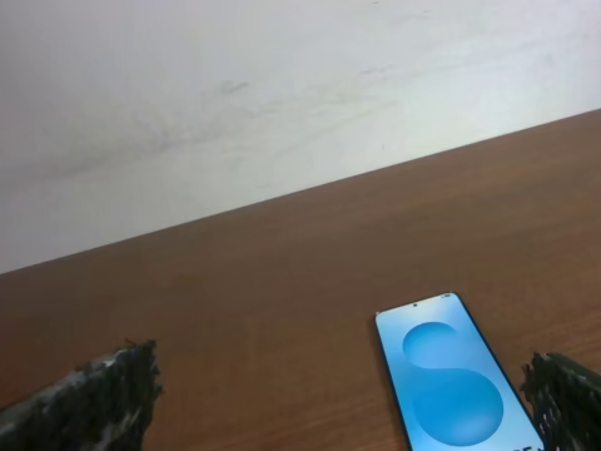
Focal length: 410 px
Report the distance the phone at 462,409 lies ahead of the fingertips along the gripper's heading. 11.3 centimeters
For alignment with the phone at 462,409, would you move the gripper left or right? right
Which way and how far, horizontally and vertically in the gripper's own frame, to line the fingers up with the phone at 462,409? right 7.3 centimeters, down 14.9 centimeters
